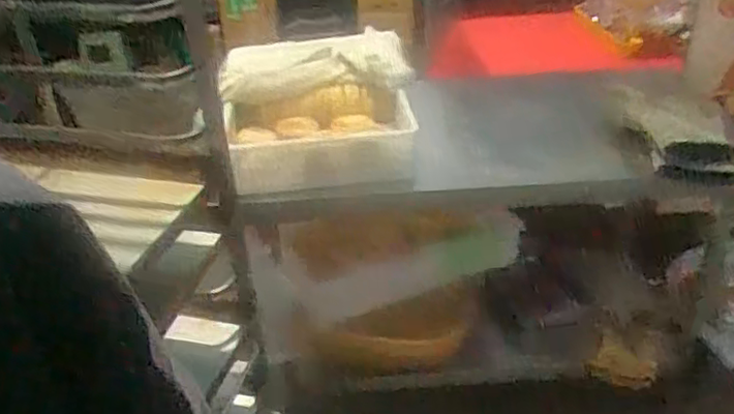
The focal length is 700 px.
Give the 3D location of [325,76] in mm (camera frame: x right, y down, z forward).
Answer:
(-102, -319, 1702)

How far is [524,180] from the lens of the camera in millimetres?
1601

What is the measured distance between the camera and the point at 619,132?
1.60m

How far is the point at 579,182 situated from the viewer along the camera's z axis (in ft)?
4.98

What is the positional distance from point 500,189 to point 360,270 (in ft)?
1.42

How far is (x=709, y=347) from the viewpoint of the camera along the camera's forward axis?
191.9 cm

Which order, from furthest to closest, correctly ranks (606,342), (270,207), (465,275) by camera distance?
(606,342)
(465,275)
(270,207)

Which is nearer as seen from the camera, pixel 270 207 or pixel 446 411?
pixel 270 207

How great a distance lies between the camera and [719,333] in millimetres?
1882

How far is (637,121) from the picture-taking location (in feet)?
4.87

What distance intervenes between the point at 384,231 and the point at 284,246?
25.0cm

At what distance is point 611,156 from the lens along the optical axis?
1.56 metres

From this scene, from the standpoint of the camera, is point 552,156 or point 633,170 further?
point 552,156

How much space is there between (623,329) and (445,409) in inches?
22.31

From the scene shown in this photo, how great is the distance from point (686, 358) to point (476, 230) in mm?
766

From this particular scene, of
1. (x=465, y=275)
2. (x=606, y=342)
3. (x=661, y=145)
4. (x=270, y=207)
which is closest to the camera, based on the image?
(x=661, y=145)

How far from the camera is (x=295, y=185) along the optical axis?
1553 millimetres

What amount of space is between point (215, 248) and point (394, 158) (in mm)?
505

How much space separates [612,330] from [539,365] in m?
0.24

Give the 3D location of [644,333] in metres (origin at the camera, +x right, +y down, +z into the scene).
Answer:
(0.783, 0.357, 1.970)

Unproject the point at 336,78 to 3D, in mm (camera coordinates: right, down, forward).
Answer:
(-74, -314, 1701)

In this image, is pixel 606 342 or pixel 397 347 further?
pixel 606 342

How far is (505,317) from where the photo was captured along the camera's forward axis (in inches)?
79.35
